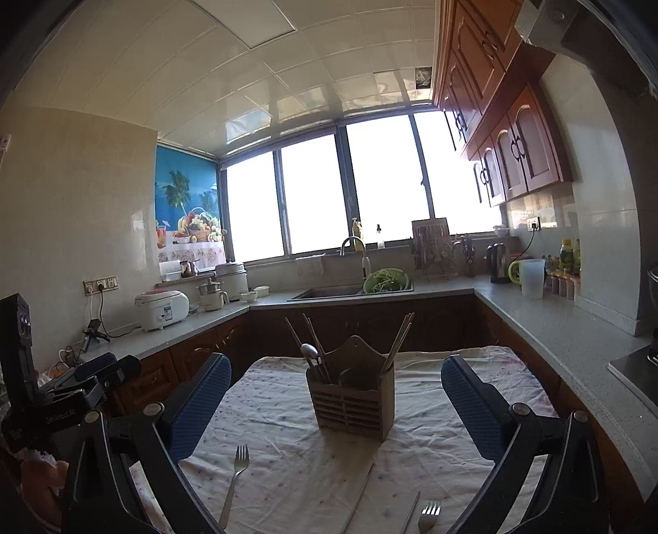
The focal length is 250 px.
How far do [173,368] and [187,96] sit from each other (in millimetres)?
1650

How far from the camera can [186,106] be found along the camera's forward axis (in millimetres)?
1222

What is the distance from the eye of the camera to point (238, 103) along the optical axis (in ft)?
4.643

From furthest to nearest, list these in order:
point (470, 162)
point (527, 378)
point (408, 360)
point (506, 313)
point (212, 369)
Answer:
1. point (470, 162)
2. point (506, 313)
3. point (408, 360)
4. point (527, 378)
5. point (212, 369)

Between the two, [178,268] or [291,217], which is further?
[291,217]

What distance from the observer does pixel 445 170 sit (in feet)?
5.982

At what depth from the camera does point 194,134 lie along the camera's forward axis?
167.1 cm

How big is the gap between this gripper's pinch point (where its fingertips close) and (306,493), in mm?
319

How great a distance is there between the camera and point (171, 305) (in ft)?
4.062

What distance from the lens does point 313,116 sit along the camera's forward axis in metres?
1.899

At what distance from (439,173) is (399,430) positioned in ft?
6.592

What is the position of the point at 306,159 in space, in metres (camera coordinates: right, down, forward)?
(-0.263, -1.138, 2.164)

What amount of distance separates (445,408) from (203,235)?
2.344 metres

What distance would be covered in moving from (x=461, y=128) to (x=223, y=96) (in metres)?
1.604

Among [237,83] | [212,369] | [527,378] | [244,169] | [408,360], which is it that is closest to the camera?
[212,369]

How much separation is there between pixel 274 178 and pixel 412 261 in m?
1.492

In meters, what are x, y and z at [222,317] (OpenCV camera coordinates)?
(-0.657, 0.212, 1.381)

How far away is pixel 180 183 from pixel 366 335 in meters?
1.989

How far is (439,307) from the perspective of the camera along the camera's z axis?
51.17 inches

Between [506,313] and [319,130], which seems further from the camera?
[319,130]

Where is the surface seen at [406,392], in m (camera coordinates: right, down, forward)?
(0.167, 0.256, 0.529)

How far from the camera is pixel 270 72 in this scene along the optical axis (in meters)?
1.137

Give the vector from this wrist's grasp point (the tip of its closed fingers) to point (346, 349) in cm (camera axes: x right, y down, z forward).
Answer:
(2.2, 9.0, 33.3)

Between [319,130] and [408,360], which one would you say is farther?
[319,130]

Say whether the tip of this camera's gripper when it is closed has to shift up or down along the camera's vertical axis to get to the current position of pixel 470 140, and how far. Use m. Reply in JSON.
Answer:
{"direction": "up", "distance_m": 0.913}

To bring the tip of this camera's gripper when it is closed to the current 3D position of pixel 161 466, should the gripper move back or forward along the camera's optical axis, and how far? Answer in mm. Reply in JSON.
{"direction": "back", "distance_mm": 89}

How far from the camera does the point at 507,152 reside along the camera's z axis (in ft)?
3.127
